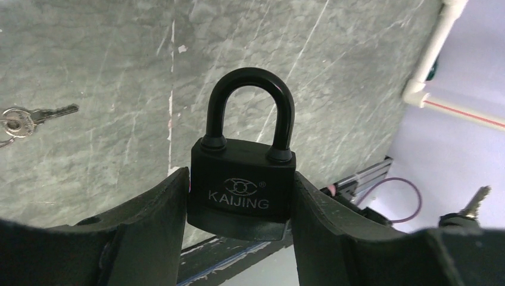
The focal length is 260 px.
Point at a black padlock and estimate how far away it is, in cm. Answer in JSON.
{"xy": [242, 170], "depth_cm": 12.1}
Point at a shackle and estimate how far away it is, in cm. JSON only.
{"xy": [246, 77], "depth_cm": 11.4}
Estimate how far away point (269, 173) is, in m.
0.12
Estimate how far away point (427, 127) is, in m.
0.65
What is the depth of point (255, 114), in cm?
31.1
